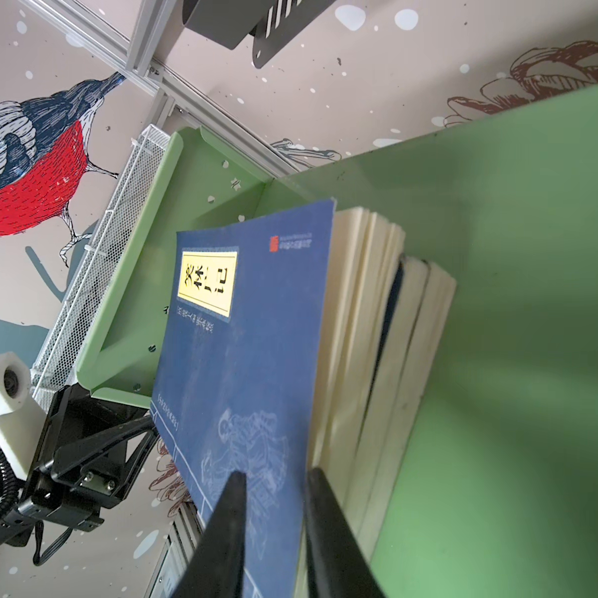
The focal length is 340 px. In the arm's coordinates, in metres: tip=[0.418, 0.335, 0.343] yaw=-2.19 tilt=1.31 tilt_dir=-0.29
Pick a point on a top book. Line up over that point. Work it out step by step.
Top book: pixel (243, 361)
Where the gripper would land: (353, 500)
Offset right in the image ≈ -0.022 m
Offset up in the image ≈ 0.047 m
Image right, in the arm's axes = (cos(yaw), sin(yaw)) = (cos(-2.19), sin(-2.19)) = (-0.580, -0.814)
Image up, in the arm's axes = (-sin(yaw), cos(yaw)) = (0.814, -0.580)
Move = offset right * image right + offset up * image up = -0.022 * (-0.580, -0.814) + 0.047 * (0.814, -0.580) = (0.051, -0.009) m
Goal = tip + move = (0.418, 0.335) + (0.051, -0.009) = (0.469, 0.326) m
Length of the move = sqrt(0.051^2 + (-0.009)^2) = 0.052 m
Already lined up (within 0.02 m)? 0.052 >= 0.02, so no
